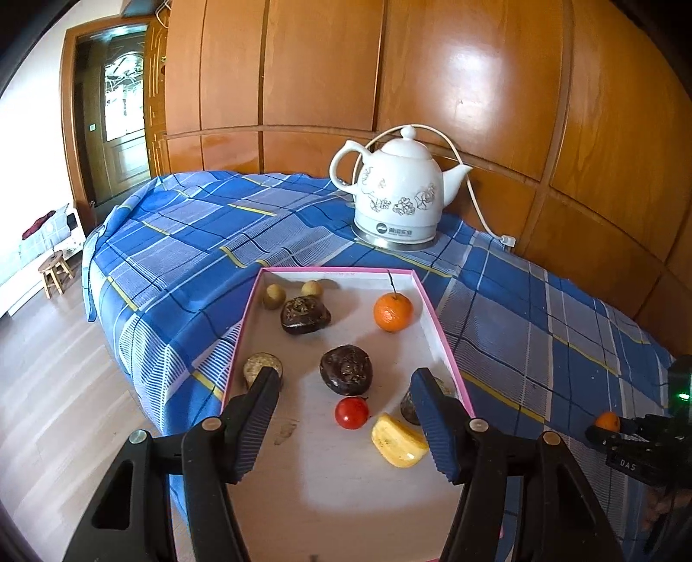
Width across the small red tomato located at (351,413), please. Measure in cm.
2.6cm
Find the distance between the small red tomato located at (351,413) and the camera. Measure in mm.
183mm
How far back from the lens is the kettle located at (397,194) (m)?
0.364m
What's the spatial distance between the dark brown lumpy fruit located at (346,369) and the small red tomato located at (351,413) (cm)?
3.9cm
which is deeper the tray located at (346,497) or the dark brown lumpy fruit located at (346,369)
the dark brown lumpy fruit
